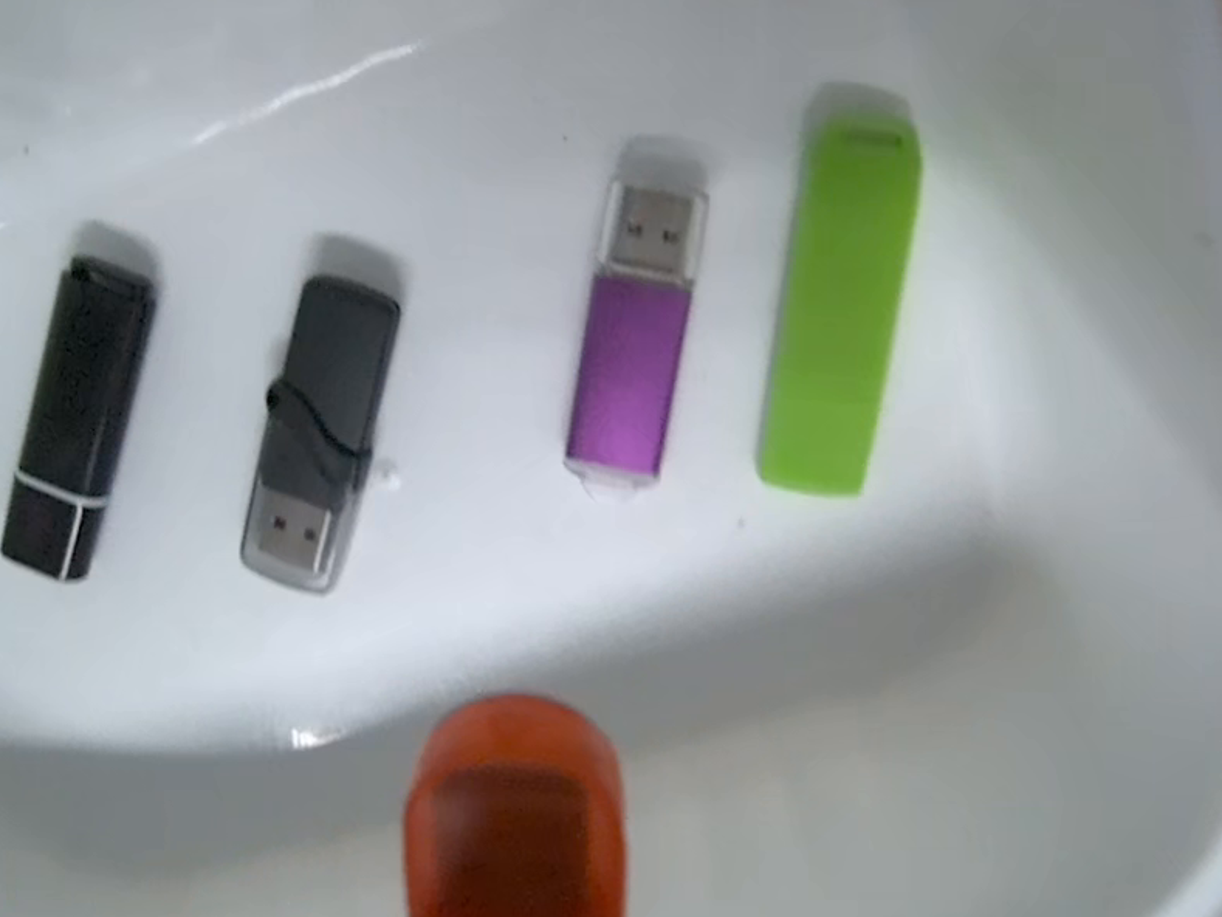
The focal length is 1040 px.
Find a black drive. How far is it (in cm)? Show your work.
Pixel: (81, 425)
Edges: (41, 574), (114, 264)
Size in pixels = √((114 - 41)² + (574 - 264)²) = 318 px
Real size ≈ 5.8 cm
Depth = focal length × real size / size in pixels = 1040 × 5.8 / 318 = 19.0 cm
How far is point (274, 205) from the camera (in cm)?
18.8
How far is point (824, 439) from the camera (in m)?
0.177
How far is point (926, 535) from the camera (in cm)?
18.7
